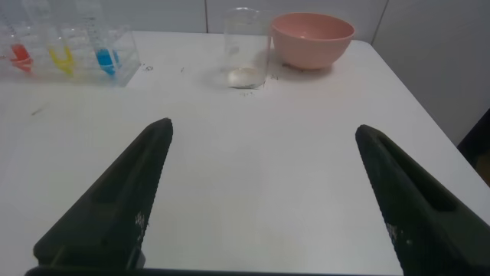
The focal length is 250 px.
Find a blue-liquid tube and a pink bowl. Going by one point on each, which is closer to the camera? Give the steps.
Blue-liquid tube: at (99, 38), depth ≈ 37.4 cm
Pink bowl: at (305, 31), depth ≈ 50.5 cm
Compare the depths: 37.4 < 50.5
Closer: blue-liquid tube
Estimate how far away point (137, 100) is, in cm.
38.5
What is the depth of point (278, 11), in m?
0.561
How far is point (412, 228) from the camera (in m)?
0.079
